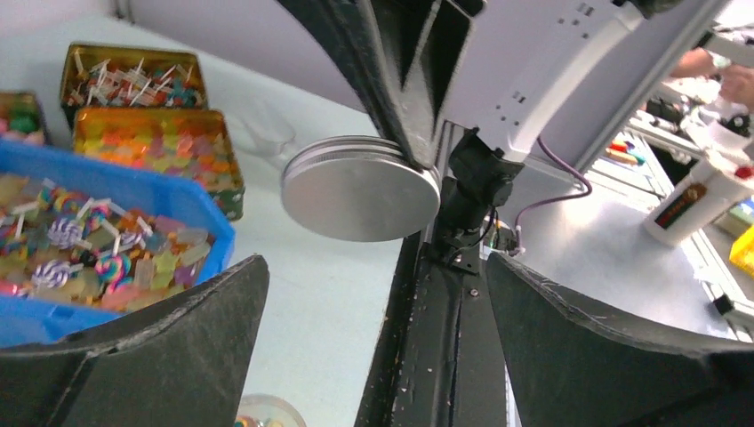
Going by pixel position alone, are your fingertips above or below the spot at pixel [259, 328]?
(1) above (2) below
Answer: (1) above
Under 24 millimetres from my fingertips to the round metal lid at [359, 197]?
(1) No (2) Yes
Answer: (1) No
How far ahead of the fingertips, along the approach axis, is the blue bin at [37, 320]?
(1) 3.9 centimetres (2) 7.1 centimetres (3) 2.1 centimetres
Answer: (3) 2.1 centimetres
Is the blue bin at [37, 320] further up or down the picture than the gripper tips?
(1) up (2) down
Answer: (2) down
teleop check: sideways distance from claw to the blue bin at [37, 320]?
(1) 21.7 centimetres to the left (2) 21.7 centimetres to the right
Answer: (1) 21.7 centimetres to the left
